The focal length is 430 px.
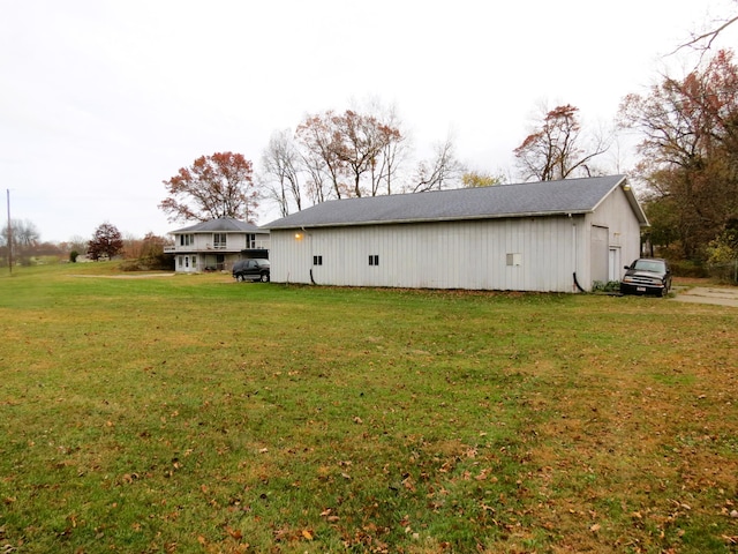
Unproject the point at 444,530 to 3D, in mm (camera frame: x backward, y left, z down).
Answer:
(-2863, -502, 1683)

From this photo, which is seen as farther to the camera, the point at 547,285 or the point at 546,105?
the point at 546,105

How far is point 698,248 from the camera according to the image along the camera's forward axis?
93.7 feet

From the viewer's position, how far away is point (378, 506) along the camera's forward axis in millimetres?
3168

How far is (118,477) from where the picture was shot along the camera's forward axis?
3496mm

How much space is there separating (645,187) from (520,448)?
3846 cm

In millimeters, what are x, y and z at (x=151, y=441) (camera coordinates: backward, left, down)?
(-4172, 2106, 1592)

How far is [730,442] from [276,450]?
4.26m

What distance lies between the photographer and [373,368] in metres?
6.72

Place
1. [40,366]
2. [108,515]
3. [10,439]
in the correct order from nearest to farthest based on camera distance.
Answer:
[108,515] → [10,439] → [40,366]

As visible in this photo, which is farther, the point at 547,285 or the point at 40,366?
the point at 547,285

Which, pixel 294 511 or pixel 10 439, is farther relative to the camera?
pixel 10 439

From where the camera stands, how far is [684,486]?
10.9 feet

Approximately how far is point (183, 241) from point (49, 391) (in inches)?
1778

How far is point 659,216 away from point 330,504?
36729 millimetres

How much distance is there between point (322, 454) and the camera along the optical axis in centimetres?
394

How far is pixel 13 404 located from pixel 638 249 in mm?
26483

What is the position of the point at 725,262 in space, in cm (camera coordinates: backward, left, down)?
(-2294, -1901, -77)

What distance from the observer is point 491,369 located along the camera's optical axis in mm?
6672

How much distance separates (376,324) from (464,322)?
2.29 metres

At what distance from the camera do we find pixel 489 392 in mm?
5594

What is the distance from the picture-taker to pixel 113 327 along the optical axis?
412 inches

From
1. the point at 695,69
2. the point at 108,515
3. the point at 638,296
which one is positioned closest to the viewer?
the point at 108,515
